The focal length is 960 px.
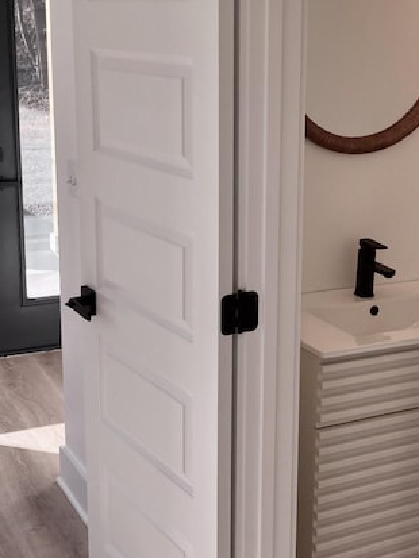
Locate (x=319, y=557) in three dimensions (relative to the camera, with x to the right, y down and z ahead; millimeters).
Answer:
(280, 703, 2458)

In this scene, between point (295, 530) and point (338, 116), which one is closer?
point (295, 530)

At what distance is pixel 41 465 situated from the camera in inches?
143

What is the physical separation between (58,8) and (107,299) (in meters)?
1.06

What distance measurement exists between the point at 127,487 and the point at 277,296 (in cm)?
75

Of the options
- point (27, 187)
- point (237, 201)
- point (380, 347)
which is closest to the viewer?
point (237, 201)

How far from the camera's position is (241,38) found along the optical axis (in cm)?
185

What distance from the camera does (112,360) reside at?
8.03ft

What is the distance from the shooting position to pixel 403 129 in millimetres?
2765

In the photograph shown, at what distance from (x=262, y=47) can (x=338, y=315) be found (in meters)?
1.01

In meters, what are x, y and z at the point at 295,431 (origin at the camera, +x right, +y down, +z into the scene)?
(0.19, 0.34, 2.13)

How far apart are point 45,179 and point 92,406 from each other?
2222 millimetres

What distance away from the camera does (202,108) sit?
190 cm

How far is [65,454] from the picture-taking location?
3.41 m

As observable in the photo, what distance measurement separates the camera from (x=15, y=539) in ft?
10.3

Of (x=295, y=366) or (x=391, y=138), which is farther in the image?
(x=391, y=138)

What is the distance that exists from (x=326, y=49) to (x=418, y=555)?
1.40 metres

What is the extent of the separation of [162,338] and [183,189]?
37 centimetres

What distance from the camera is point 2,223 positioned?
4565mm

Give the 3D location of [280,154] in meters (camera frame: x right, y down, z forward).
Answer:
(0.14, -0.25, 1.95)

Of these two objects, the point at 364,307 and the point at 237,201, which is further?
the point at 364,307

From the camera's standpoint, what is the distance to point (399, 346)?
2407 mm

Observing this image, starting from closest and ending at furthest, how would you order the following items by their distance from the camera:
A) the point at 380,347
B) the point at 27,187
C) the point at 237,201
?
the point at 237,201, the point at 380,347, the point at 27,187
